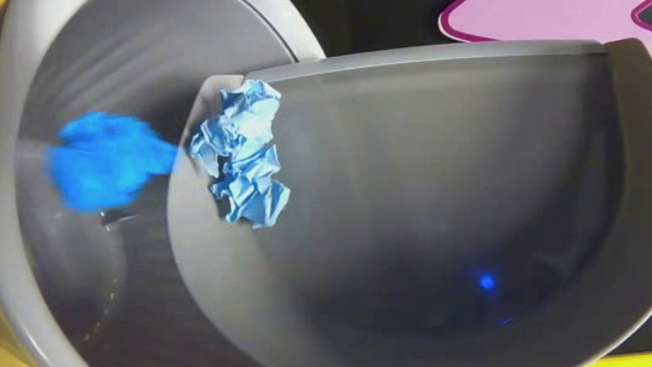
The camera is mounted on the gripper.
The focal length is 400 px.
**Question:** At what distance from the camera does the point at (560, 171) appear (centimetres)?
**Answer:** 13.3cm

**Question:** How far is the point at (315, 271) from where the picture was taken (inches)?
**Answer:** 6.2in

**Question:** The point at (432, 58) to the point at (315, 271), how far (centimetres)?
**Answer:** 11.4cm

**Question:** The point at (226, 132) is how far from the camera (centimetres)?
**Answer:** 16.2cm

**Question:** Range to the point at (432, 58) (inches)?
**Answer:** 6.1in

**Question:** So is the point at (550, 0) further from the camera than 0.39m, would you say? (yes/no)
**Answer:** No

